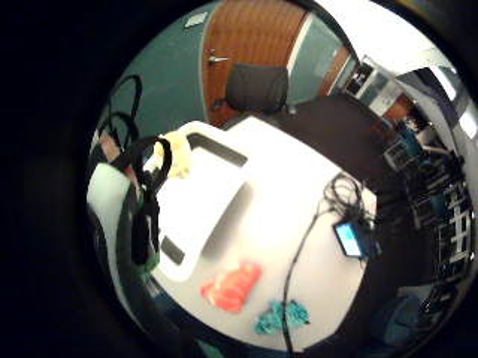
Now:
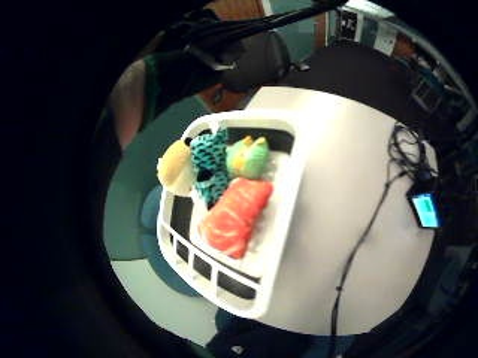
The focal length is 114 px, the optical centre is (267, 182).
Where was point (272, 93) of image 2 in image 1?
[254, 125]
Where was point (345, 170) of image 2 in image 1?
[283, 195]
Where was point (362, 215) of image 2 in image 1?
[289, 230]
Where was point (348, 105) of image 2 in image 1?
[306, 151]
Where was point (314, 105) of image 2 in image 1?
[279, 144]
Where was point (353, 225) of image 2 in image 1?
[280, 236]
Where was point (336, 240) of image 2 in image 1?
[265, 244]
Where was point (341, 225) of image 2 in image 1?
[270, 233]
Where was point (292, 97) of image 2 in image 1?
[265, 134]
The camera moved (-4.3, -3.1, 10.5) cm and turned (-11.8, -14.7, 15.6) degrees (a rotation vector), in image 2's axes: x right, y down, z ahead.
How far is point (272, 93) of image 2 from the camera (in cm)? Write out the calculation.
Match in image 1: (254, 125)
Lens distortion: too large to triangulate
Depth by eye ~ 32.0 cm
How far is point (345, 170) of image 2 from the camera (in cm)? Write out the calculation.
Match in image 1: (283, 195)
Lens distortion: too large to triangulate
Depth by eye ~ 22.8 cm
